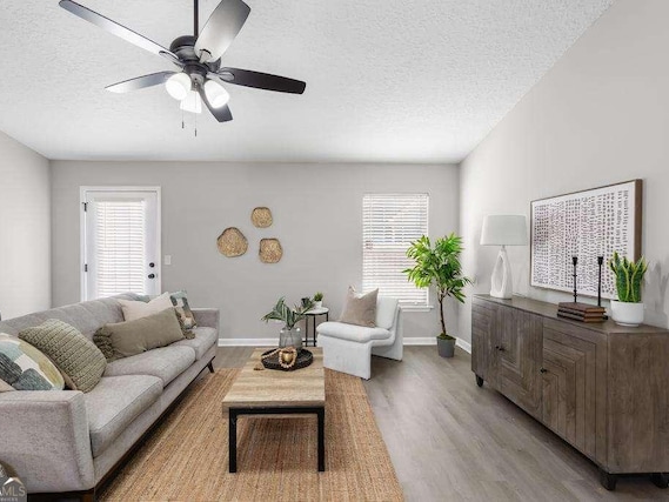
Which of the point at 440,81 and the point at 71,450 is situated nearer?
the point at 71,450

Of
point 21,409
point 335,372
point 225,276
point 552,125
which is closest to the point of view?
point 21,409

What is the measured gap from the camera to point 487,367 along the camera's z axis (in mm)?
3142

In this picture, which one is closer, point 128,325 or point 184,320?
point 128,325

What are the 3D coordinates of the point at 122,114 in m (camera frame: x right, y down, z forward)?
(-2.27, -1.46, 3.60)

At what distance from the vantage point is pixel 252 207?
4.76m

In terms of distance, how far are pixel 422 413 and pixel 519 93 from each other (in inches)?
123

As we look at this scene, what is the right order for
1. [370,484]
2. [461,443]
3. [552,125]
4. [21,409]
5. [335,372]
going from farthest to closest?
[335,372] > [552,125] > [461,443] > [370,484] > [21,409]

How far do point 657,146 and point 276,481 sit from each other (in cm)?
302

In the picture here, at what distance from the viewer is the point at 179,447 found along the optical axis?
89.2 inches

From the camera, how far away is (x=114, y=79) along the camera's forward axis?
120 inches

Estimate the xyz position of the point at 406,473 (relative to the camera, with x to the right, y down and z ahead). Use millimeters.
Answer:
(428, 1331, 2042)

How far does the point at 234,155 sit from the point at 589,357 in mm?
4274

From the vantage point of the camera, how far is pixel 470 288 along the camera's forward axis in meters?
4.48

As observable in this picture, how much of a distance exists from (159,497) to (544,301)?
3220 mm

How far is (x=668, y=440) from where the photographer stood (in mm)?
1911

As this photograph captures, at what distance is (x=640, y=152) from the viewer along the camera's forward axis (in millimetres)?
2221

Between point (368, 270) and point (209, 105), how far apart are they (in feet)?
10.5

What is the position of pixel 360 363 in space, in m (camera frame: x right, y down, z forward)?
(0.27, 1.18, 3.55)

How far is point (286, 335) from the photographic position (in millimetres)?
2774

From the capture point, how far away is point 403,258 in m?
4.89

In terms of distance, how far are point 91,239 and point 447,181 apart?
16.6 ft

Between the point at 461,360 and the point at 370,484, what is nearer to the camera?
the point at 370,484
